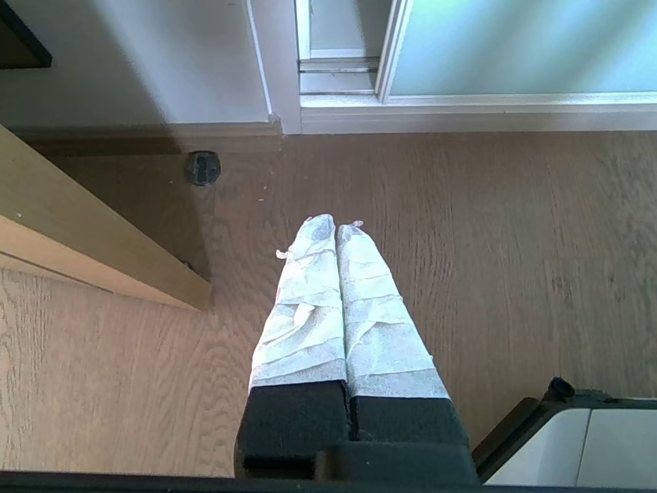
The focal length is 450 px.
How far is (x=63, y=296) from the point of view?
0.686m

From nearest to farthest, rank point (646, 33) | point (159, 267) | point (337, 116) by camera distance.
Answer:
point (159, 267) < point (646, 33) < point (337, 116)

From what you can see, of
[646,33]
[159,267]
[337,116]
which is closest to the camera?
[159,267]

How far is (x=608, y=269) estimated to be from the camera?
733 mm

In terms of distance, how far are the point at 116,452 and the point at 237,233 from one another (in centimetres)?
37.9

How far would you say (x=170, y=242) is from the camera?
0.719 meters

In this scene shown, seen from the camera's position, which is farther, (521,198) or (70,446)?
(521,198)

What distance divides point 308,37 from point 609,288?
616 mm

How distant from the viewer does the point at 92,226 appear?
32.1 cm

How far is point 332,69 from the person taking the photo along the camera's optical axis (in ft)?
2.399

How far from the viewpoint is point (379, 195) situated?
0.752 meters

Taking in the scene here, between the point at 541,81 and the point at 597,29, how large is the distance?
4.13 inches

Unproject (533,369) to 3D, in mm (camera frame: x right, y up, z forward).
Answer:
(304, -184, 687)

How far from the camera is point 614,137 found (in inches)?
31.18

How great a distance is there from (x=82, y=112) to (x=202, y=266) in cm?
29.8

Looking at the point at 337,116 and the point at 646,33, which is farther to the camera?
the point at 337,116

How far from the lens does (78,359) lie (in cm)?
66.1

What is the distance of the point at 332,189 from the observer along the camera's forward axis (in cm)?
75.3

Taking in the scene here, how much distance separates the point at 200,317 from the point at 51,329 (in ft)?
0.801

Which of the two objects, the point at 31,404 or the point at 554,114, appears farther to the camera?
the point at 554,114

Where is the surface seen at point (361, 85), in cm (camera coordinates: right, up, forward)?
(5.1, 25.8, 72.5)

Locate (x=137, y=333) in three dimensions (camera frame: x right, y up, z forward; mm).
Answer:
(-300, -137, 674)

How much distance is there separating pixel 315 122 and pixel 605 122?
0.477 meters
